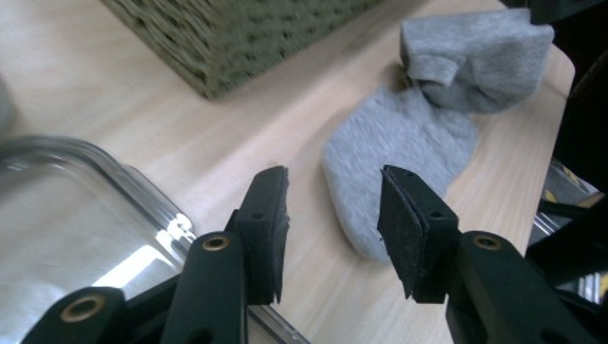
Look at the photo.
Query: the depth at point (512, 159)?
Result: Looks like 9.5 inches.
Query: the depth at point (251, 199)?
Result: Looks like 3.3 inches.
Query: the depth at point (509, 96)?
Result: Looks like 7.9 inches.
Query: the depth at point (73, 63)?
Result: Looks like 6.1 inches.
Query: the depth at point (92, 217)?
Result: Looks like 4.9 inches.
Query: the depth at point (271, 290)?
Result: Looks like 3.0 inches.
